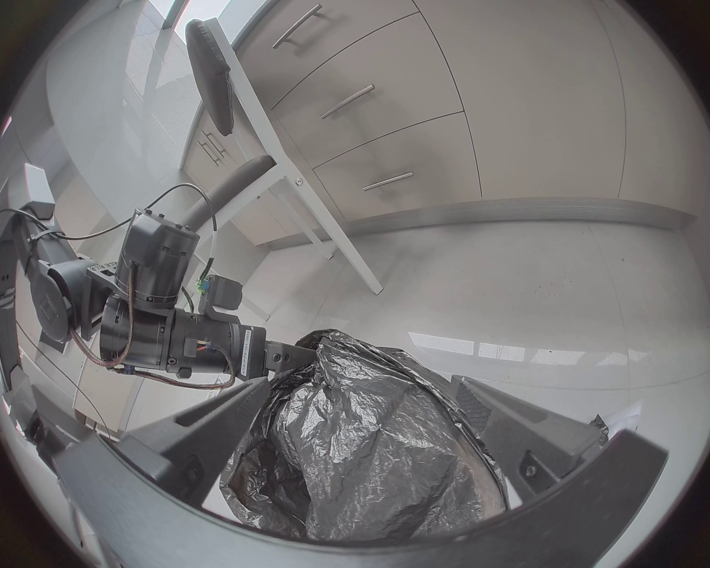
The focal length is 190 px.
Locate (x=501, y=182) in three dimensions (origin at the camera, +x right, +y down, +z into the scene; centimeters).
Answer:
(34.5, -23.7, 35.0)

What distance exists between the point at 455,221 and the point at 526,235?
0.220 meters

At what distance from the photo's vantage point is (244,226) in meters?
1.016

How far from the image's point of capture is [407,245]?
0.615 meters

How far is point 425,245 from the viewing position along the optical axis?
57.3cm

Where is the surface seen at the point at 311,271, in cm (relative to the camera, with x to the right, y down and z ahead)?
(-18.9, -5.1, 80.8)

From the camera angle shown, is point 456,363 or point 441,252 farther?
point 441,252

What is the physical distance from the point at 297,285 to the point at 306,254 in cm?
20.6

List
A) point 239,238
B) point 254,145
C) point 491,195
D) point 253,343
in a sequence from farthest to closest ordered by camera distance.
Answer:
point 239,238, point 254,145, point 491,195, point 253,343

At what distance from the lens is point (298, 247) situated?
3.444 ft

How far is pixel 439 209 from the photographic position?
54.7 centimetres

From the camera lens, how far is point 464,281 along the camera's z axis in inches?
17.04

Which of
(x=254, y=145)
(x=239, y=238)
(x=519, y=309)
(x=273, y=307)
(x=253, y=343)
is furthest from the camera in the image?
(x=239, y=238)

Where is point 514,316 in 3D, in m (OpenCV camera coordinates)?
(0.326, 0.068, 0.320)

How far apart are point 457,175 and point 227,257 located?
1208 millimetres

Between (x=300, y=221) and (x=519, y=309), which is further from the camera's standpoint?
(x=300, y=221)

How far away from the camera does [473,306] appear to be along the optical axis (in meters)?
0.382

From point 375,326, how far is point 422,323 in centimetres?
11.9

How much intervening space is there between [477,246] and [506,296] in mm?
175

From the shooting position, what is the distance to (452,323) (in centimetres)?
38.6

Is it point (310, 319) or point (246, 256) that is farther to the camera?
point (246, 256)

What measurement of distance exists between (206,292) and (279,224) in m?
0.821

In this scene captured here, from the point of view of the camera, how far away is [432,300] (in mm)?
446
